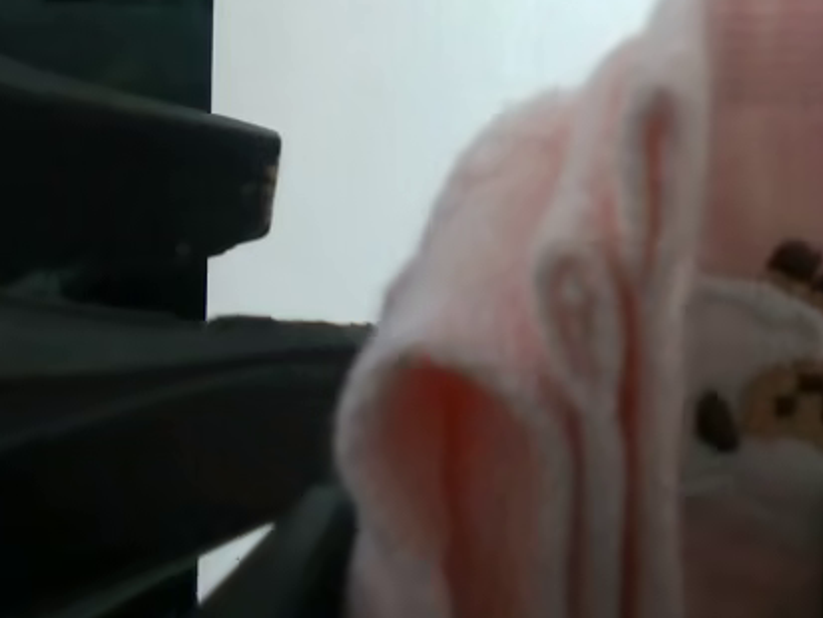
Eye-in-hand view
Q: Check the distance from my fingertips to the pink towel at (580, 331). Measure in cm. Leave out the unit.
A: 2.8
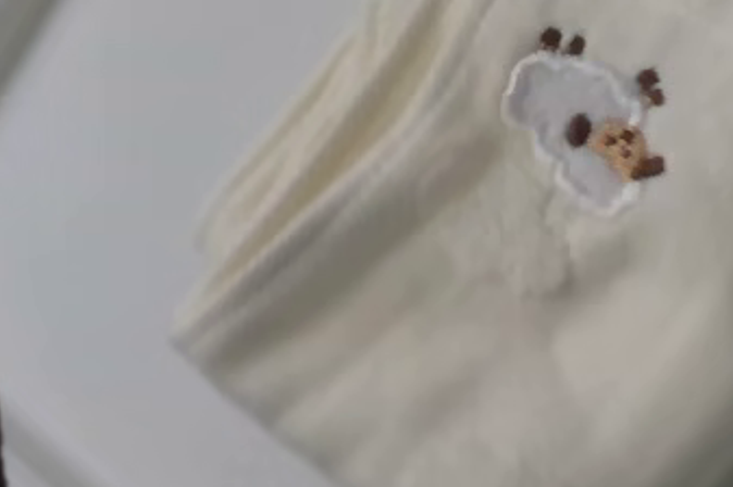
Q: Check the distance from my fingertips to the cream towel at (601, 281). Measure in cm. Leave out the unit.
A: 15.9
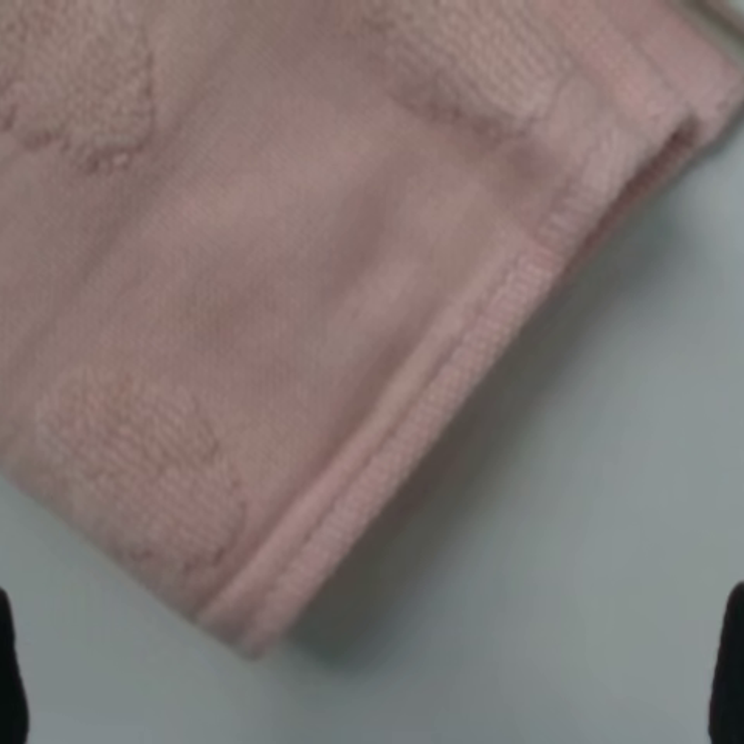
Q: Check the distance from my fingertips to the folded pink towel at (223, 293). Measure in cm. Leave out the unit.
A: 5.6
